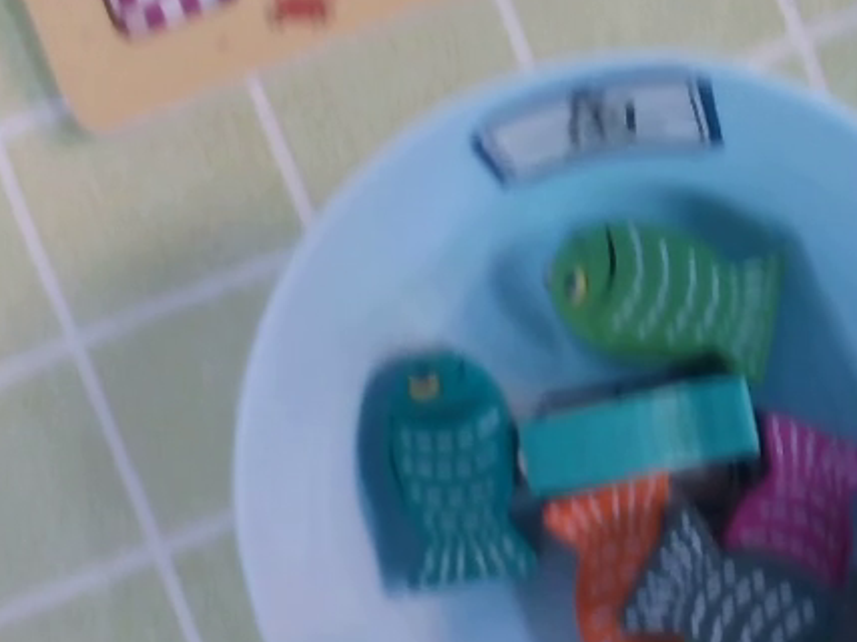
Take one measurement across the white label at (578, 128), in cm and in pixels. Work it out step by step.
Actual size ~ 3.7 cm
Opposite edges: (477, 147), (713, 104)
Size in the image = sqrt((713 - 477)**2 + (147 - 104)**2) = 240 px
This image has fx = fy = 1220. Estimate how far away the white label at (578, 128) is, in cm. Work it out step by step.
Distance from the camera = focal length * actual size / size in the image = 1220 * 3.7 / 240 = 18.8 cm
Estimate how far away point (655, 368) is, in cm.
21.9
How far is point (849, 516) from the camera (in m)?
0.211
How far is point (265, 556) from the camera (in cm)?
18.4
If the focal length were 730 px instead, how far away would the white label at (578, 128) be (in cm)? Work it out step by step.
Distance from the camera = focal length * actual size / size in the image = 730 * 3.7 / 240 = 11.3 cm
